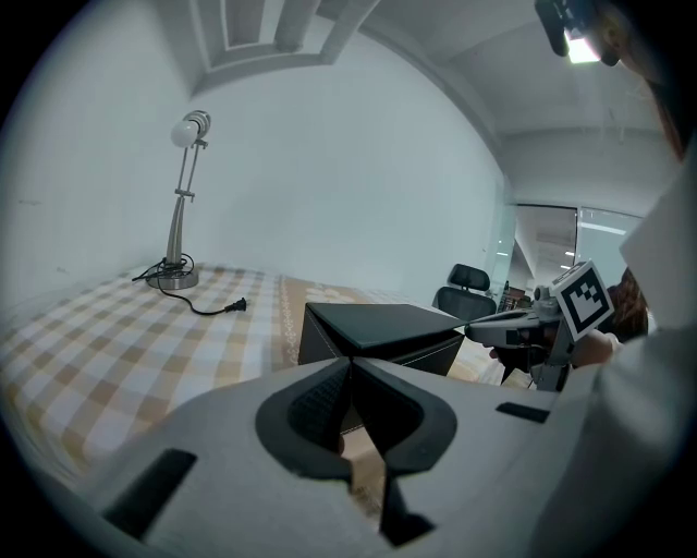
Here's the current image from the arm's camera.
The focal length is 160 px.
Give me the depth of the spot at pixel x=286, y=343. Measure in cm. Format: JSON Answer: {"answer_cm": 26.0}
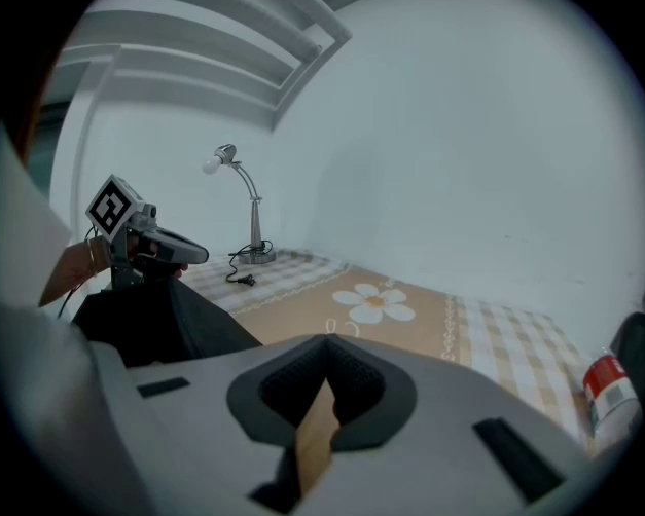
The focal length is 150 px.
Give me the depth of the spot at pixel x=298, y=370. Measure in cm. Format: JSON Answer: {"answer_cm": 6.8}
